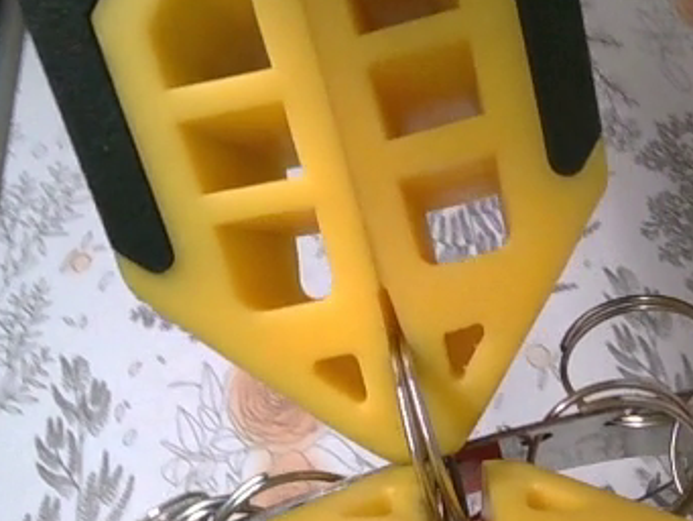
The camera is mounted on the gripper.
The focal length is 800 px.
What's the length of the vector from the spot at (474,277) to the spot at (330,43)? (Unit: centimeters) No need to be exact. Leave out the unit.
3
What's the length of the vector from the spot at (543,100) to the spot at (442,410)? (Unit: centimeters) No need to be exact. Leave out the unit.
4
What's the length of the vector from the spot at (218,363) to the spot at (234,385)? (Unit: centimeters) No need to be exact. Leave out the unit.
1
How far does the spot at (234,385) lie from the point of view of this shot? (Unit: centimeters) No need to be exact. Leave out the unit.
29
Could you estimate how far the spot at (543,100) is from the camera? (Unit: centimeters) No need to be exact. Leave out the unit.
8
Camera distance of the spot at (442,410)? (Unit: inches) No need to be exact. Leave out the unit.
4
